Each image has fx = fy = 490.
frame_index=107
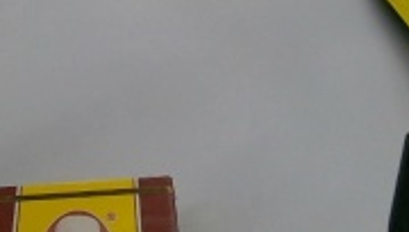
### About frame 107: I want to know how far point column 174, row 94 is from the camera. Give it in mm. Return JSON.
{"result_mm": 202}

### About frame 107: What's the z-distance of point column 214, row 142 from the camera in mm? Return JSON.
{"result_mm": 188}

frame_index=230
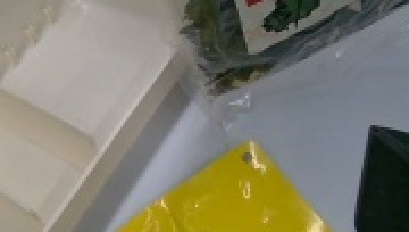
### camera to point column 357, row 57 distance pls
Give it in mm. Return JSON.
{"result_mm": 376}

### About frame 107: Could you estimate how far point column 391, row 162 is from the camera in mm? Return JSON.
{"result_mm": 188}

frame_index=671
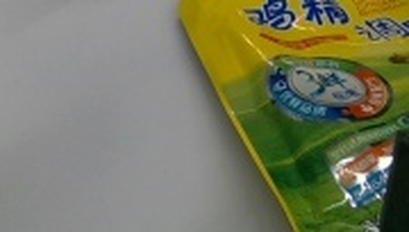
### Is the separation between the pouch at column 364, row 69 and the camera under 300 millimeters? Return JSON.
{"result": true}

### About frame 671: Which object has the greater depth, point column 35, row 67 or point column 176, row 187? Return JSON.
{"result": "point column 35, row 67"}

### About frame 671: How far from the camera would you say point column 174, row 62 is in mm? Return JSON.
{"result_mm": 215}

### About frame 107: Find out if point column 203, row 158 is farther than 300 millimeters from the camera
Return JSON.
{"result": false}

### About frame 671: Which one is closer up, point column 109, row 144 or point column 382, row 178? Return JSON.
{"result": "point column 382, row 178"}

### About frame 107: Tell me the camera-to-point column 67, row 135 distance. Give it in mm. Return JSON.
{"result_mm": 184}

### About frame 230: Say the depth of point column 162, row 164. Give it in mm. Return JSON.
{"result_mm": 329}

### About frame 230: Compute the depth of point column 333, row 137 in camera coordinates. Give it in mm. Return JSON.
{"result_mm": 342}

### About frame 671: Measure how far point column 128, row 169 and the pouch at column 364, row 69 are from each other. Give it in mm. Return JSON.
{"result_mm": 93}

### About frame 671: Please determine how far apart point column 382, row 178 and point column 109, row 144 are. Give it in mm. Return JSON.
{"result_mm": 94}

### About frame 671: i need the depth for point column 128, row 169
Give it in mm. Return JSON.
{"result_mm": 180}

